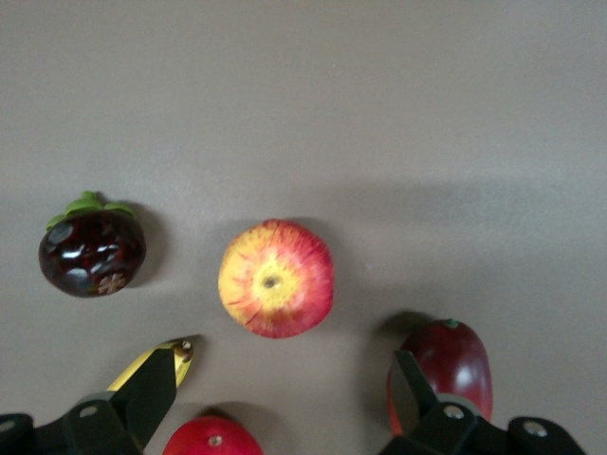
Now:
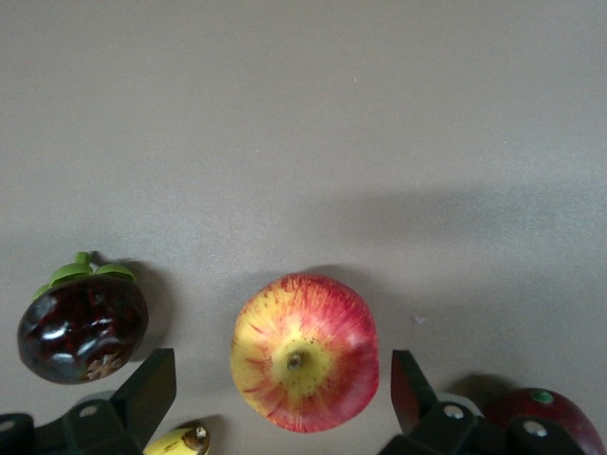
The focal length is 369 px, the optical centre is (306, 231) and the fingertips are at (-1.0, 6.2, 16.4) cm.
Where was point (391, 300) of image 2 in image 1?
[347, 249]
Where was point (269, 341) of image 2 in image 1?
[252, 266]
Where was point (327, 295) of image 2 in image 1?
[298, 234]
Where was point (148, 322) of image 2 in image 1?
[146, 253]
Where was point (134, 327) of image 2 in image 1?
[137, 254]
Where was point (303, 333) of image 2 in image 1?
[278, 262]
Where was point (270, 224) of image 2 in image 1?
[254, 180]
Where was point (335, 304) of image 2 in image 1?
[304, 242]
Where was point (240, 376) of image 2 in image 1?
[227, 292]
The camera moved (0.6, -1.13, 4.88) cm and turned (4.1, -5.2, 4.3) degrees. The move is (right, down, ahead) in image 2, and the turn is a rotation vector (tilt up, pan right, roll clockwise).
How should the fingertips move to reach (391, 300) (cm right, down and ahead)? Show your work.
In image 1: (347, 249)
Lens distortion: small
Corrected for the turn = (347, 249) rotated by (-4.1, 5.2, -4.3) degrees = (384, 272)
Shift in y = 272 - 300 = -28 px
Pixels from centre = 272 - 231 = 41 px
Depth = (focal length * move down - pixels from centre * move ahead) / shift = (369 * (-1.13) - 41 * 4.88) / (-28) = (-416.97 - 200.08) / (-28) = -617.05 / (-28) = 22.0 cm
Right of the camera = (x - centre x) * depth / focal length = (391 - 306) * 22.0 / 369 = 5.1 cm
Down from the camera = (y - centre y) * depth / focal length = (300 - 231) * 22.0 / 369 = 4.1 cm
Offset = (right, down, depth) - fingertips = (5.1, 4.1, 22.0) - (-1.0, 6.2, 16.4) = (6.1, -2.1, 5.6) cm
Between the fingers? no
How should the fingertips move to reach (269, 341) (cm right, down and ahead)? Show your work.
In image 1: (252, 266)
Lens distortion: small
Corrected for the turn = (252, 266) rotated by (-4.1, 5.2, -4.3) degrees = (289, 295)
Shift in y = 295 - 341 = -46 px
Pixels from centre = 295 - 231 = 64 px
Depth = (focal length * move down - pixels from centre * move ahead) / shift = (369 * (-1.13) - 64 * 4.88) / (-46) = (-416.97 - 312.32) / (-46) = -729.29 / (-46) = 15.9 cm
Right of the camera = (x - centre x) * depth / focal length = (269 - 306) * 15.9 / 369 = -1.6 cm
Down from the camera = (y - centre y) * depth / focal length = (341 - 231) * 15.9 / 369 = 4.7 cm
Offset = (right, down, depth) - fingertips = (-1.6, 4.7, 15.9) - (-1.0, 6.2, 16.4) = (-0.6, -1.5, -0.5) cm
Between the fingers? maybe
